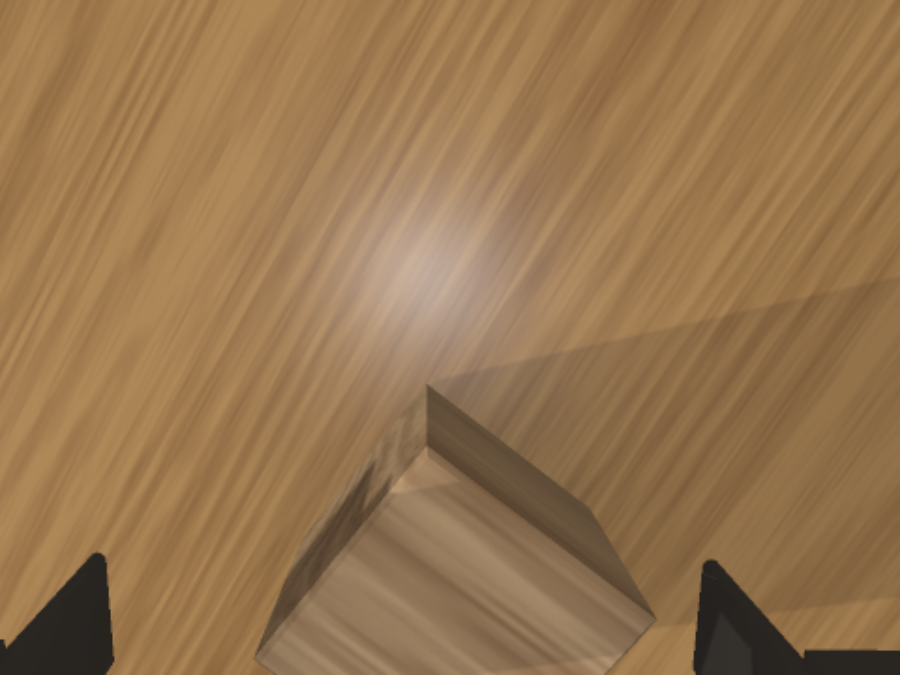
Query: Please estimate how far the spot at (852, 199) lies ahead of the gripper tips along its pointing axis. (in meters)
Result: 0.033 m
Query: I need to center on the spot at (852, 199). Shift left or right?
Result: right
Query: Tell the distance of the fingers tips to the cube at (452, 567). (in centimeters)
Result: 2.3 cm
